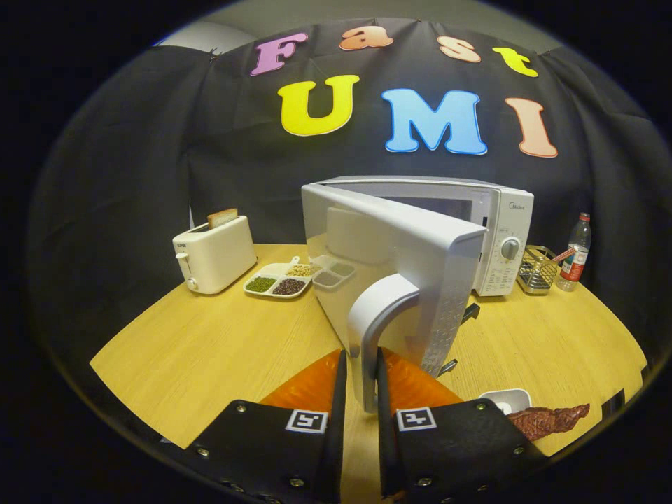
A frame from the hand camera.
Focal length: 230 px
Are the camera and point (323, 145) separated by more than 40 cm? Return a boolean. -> true
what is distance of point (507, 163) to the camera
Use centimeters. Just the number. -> 55.5
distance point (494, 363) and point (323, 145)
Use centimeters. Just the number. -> 84.2
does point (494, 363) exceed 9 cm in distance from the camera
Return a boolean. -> true
